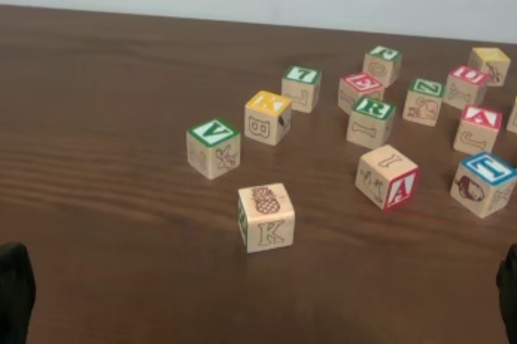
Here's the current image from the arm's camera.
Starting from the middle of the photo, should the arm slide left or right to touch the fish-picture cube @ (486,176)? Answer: Right
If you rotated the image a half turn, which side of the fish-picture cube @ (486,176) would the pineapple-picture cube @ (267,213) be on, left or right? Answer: Right
